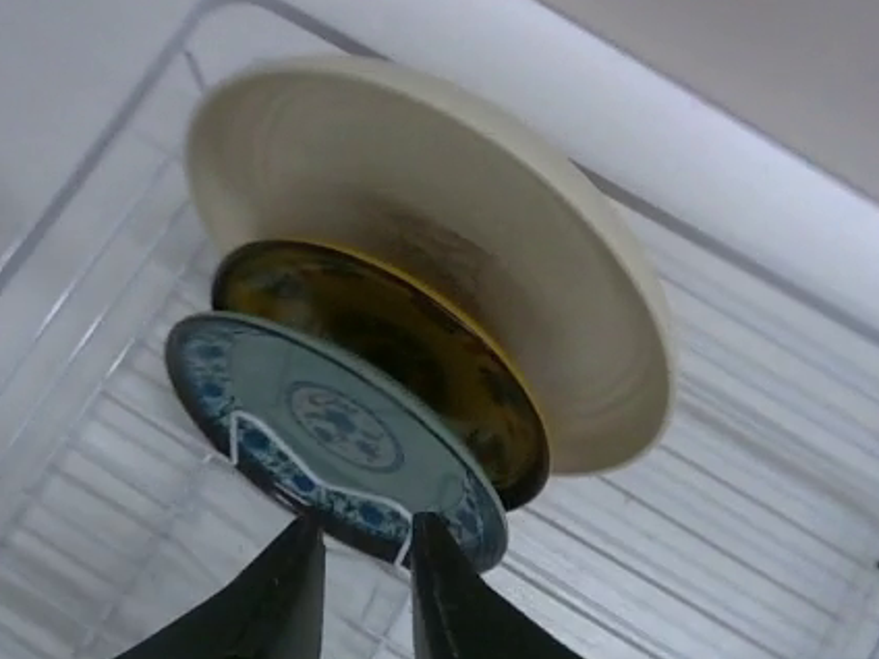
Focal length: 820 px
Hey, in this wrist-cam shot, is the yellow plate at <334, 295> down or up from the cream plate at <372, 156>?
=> down
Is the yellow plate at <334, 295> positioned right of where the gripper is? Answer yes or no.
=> No
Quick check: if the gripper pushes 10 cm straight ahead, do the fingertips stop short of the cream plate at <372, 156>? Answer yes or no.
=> Yes
